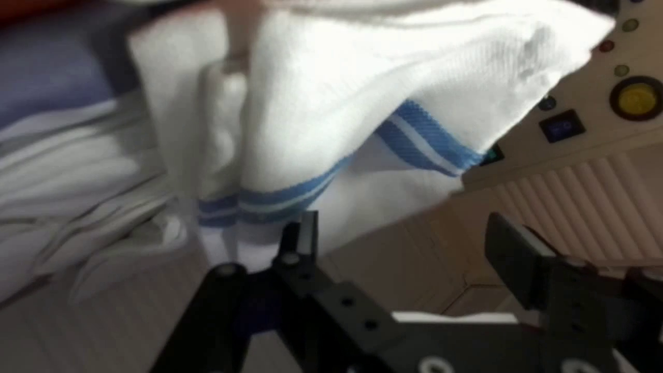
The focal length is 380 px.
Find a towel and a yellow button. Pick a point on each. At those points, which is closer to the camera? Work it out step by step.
Towel: at (374, 99), depth ≈ 11.4 cm
Yellow button: at (638, 99), depth ≈ 18.4 cm
Compare the depths: 11.4 < 18.4
Closer to the camera: towel
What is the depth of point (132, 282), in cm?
27.4
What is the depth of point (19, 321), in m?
0.252
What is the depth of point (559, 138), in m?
0.221
